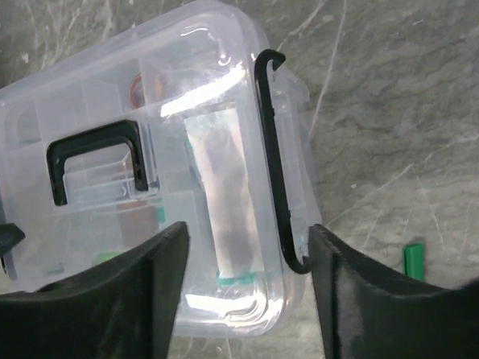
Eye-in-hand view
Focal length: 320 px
Query: Where does the black handle seen at (122, 132) sit, left or right, with respect to the gripper?
Result: Left for the black handle seen at (122, 132).
Query: Going 84 millimeters along the direction the fingers point: short of the black handle seen at (122, 132) still? Return a boolean.
Result: false
